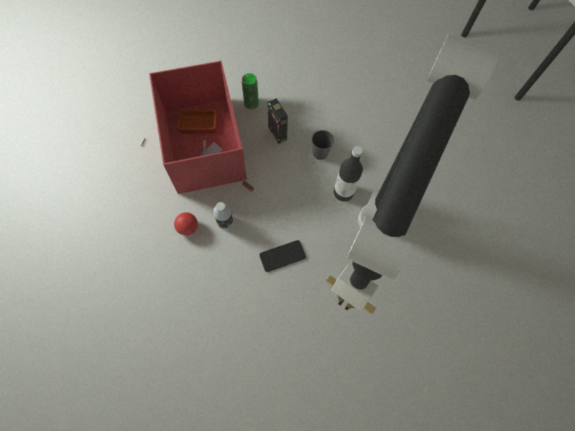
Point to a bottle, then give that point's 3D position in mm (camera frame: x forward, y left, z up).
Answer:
(348,176), at (1413, -202, 129)

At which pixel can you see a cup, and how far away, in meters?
(322, 142), 1.648 meters

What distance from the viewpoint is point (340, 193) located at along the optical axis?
1540 mm

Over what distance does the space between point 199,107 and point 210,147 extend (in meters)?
0.266

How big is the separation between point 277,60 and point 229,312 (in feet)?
3.528

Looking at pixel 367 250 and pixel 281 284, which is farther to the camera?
pixel 281 284

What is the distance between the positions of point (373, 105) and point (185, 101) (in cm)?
75.8

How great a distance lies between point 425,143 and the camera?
2.731 ft

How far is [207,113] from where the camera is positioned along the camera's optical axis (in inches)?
66.91

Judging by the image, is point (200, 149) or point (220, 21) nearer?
point (200, 149)

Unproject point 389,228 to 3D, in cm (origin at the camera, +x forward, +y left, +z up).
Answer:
(84.4, -20.1, -2.5)

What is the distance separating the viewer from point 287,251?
1500 mm

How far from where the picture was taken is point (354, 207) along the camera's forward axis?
1.579m

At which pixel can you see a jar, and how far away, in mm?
[250, 90], 1624 mm

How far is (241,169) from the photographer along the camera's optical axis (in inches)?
60.23

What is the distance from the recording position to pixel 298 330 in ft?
4.613

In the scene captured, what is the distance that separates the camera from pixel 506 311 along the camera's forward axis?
1.446 m

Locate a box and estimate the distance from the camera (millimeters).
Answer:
[277, 121], 1543 millimeters

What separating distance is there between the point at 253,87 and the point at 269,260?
0.651 metres

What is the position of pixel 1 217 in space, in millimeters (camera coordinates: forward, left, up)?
(1534, 1023, -6)

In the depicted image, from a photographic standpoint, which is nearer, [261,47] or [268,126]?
[268,126]
